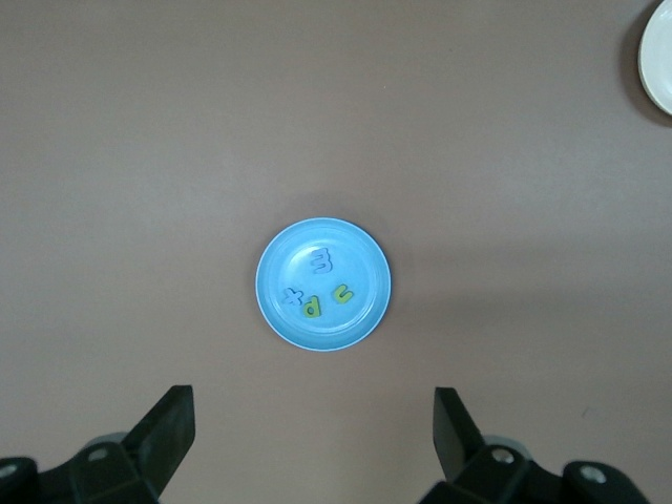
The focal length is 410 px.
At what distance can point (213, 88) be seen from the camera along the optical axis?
0.604m

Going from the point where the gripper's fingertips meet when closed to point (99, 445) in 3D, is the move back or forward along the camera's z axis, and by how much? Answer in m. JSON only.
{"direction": "back", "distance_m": 0.058}

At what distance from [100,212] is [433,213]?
0.509 m

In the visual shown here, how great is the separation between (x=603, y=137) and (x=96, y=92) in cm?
76.7

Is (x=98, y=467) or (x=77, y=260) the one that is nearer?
(x=98, y=467)

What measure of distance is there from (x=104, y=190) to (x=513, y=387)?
0.707m

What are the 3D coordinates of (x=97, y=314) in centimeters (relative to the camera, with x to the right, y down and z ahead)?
(-37.9, 9.1, 63.1)

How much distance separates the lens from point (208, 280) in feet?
2.058

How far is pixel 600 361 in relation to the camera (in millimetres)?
641

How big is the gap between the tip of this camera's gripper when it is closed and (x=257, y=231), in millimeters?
482

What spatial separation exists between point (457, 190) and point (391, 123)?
0.467 ft

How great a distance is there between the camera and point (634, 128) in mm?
610

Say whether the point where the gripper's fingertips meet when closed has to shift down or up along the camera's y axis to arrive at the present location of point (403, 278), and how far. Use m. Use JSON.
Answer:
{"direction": "up", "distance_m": 0.028}

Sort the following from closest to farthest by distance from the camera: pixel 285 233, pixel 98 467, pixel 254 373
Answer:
pixel 98 467
pixel 285 233
pixel 254 373

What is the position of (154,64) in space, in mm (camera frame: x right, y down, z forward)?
(-275, -286, 601)

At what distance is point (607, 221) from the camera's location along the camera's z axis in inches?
24.52

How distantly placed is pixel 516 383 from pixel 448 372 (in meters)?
0.109

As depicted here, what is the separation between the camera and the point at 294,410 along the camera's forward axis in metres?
0.645

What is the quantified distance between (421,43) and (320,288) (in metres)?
0.395

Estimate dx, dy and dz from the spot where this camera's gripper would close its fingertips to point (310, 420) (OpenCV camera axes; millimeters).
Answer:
(-36, 199, 482)

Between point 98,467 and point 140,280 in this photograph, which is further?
point 140,280

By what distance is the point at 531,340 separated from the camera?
0.637 meters

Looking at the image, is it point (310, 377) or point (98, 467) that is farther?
point (310, 377)

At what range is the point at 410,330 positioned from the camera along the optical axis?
63.5 centimetres

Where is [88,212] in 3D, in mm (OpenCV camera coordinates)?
(-384, -67, 618)

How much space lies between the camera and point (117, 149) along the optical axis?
2.003 feet

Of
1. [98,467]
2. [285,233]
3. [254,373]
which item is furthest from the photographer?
[254,373]
